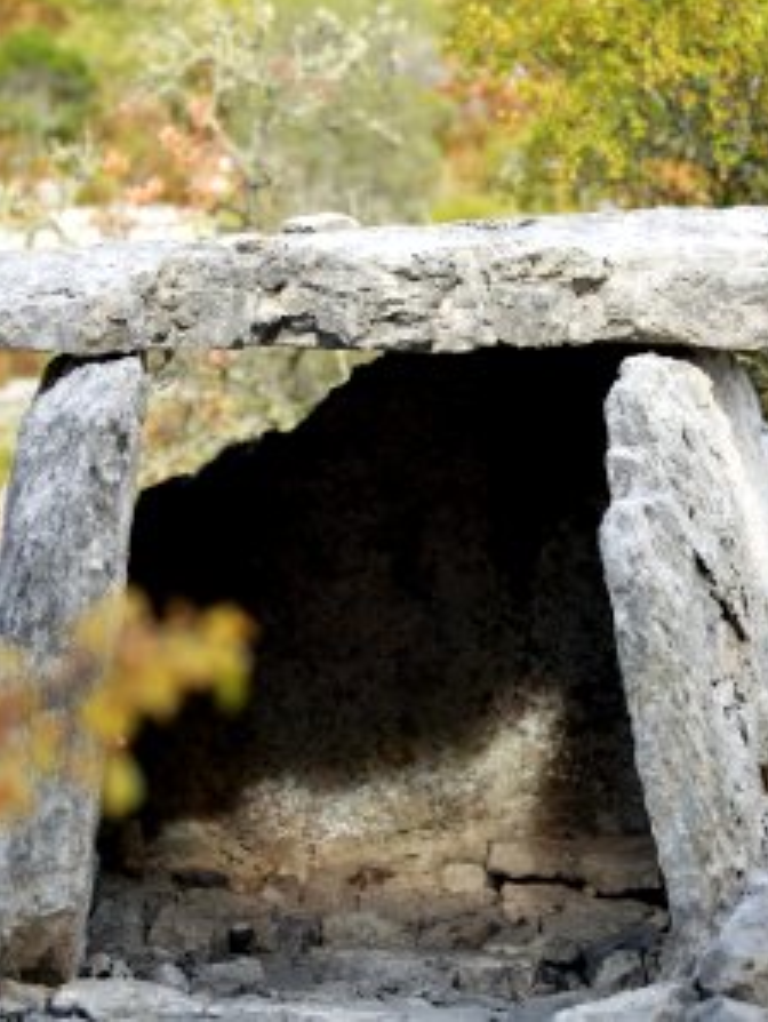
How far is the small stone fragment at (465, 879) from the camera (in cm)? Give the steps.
Endpoints: (440, 879), (489, 879)
Actual size ≈ 15.9 cm
Size in pixels = 489 − 440 = 49 px
Focal length ≈ 2130 px
Distance from the camera = focal length × actual size ÷ size in pixels = 2130 × 15.9 ÷ 49 = 691.2 cm
